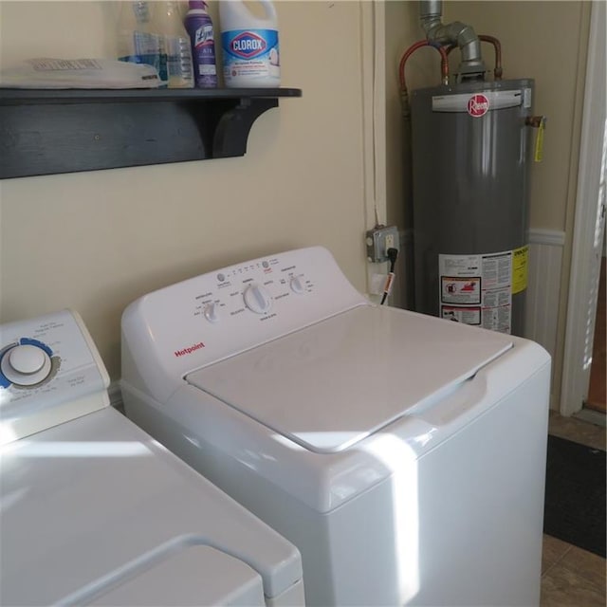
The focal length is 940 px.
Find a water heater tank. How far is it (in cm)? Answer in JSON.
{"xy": [471, 201], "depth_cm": 354.9}
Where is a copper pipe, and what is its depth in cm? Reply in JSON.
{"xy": [414, 48], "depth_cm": 356.2}
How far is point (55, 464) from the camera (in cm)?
223.6
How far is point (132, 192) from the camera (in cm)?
262.4
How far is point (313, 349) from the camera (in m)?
2.614
